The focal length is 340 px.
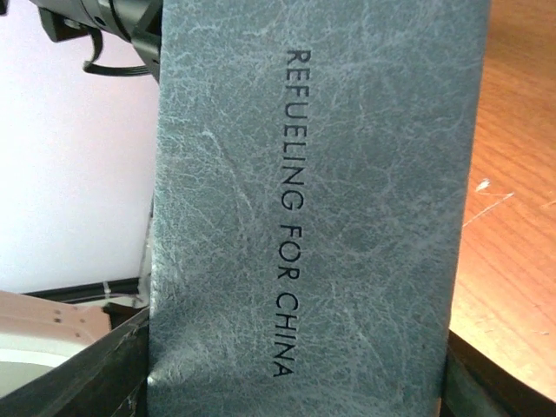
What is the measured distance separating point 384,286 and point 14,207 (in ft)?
2.271

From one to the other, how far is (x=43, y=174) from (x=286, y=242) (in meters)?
0.631

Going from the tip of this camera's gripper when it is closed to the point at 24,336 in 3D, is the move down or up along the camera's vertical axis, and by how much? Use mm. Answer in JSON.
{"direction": "down", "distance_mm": 94}

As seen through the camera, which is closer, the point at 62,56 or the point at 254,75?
the point at 254,75

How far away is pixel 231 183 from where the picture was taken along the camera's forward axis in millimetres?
70

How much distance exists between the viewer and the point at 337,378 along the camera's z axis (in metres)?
0.068

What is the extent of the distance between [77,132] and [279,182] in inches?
22.96

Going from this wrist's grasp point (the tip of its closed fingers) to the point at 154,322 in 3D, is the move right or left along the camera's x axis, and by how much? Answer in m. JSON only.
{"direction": "left", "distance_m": 0.029}

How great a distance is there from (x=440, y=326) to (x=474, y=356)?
0.035 feet

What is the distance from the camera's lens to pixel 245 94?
6.8cm

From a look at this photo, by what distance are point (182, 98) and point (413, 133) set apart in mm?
47

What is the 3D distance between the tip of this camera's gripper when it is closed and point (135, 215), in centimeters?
67.1

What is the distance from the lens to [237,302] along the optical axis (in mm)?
71

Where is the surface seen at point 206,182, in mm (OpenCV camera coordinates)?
(-15, -5, 71)

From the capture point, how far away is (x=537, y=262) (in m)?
0.155

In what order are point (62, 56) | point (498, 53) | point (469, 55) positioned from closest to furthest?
point (469, 55) → point (498, 53) → point (62, 56)

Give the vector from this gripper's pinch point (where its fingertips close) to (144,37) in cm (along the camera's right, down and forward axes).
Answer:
(-5.2, -9.7, 3.3)

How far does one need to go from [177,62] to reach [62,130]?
56.3cm

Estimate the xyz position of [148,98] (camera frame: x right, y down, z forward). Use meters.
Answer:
(-0.213, -0.178, 0.555)

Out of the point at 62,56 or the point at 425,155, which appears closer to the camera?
the point at 425,155

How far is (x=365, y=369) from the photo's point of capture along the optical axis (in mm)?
67

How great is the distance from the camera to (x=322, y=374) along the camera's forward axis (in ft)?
0.224

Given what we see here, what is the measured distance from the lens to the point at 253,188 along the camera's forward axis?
0.069 metres

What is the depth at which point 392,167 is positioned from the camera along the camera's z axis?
63mm

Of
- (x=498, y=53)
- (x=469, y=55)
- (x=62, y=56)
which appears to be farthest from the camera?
(x=62, y=56)

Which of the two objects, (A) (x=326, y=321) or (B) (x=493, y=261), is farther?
(B) (x=493, y=261)

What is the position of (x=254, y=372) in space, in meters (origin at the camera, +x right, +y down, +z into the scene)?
(-0.005, 0.035, 0.071)
